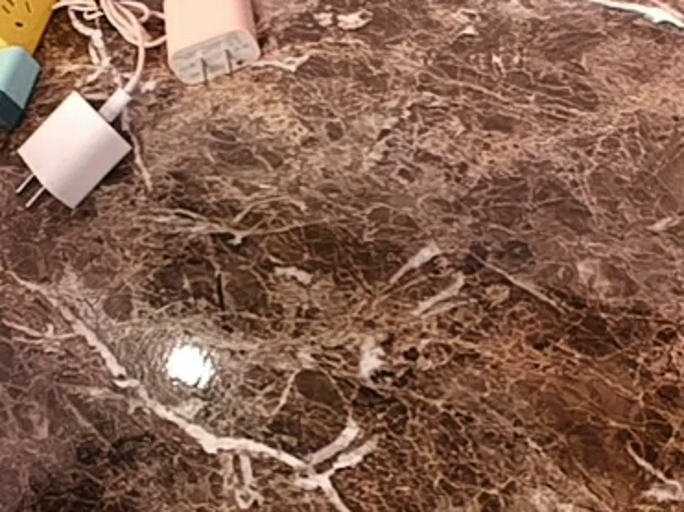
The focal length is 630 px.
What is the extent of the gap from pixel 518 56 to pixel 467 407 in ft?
0.508

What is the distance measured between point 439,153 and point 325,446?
0.126 meters

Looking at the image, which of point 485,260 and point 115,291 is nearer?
point 485,260

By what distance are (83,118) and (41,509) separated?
0.179 metres

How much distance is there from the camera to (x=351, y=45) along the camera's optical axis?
0.945 feet

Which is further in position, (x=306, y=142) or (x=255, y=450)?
(x=306, y=142)

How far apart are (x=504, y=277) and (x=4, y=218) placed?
0.823ft

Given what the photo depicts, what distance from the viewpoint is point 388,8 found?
292 millimetres

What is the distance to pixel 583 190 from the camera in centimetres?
23.8

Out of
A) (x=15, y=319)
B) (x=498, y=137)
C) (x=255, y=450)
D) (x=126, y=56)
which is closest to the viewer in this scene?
(x=255, y=450)

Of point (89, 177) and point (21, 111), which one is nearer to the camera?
point (89, 177)

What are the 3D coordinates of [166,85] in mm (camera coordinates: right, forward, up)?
(-88, 306, 87)

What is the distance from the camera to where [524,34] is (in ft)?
0.886

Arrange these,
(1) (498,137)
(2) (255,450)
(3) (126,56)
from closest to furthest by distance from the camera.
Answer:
(2) (255,450) → (1) (498,137) → (3) (126,56)

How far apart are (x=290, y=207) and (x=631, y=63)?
0.538 ft

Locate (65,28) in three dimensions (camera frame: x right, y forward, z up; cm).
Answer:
(-16.8, 34.6, 14.1)

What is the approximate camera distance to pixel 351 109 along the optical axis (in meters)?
0.274

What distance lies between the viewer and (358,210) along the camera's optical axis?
0.256 metres

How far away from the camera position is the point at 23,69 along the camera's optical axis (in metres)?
0.319

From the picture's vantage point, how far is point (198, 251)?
0.266m

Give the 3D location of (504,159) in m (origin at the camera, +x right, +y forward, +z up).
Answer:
(0.066, 0.250, 0.039)

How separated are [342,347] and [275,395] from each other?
31mm

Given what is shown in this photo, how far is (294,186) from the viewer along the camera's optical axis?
0.875ft
